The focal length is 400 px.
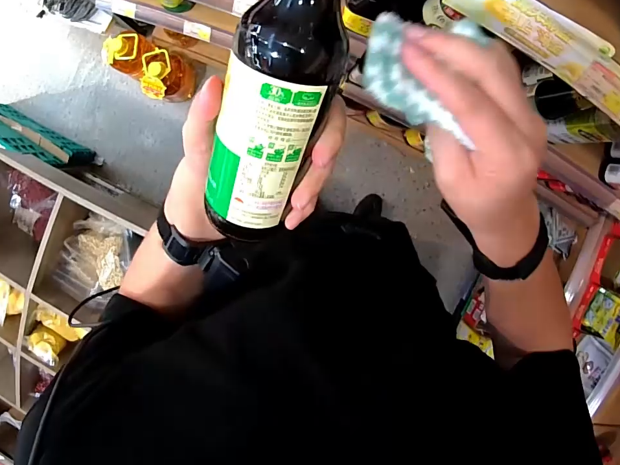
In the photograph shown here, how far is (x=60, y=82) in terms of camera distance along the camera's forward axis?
141.3cm

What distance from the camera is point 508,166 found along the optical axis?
0.206 meters

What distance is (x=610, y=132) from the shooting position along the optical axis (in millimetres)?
437

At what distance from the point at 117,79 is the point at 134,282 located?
1390mm

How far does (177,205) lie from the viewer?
355mm

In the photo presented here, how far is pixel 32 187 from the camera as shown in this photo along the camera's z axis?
908mm

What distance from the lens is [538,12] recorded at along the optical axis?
0.261m

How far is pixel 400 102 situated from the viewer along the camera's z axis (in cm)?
21.5

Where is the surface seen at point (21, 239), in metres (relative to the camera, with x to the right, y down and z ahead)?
(-0.903, 0.052, 1.022)

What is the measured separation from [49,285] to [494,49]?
1.092 metres

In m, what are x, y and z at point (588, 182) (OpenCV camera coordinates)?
(0.558, -0.079, 0.651)

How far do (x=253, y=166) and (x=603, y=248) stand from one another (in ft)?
4.059

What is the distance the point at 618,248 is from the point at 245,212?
4.216ft

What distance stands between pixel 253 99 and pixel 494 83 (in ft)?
0.445

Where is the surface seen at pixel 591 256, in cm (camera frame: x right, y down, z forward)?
(88.8, 10.8, 103.3)

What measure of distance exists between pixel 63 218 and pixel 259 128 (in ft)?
2.859

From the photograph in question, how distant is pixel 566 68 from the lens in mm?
299

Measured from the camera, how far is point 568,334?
14.24 inches
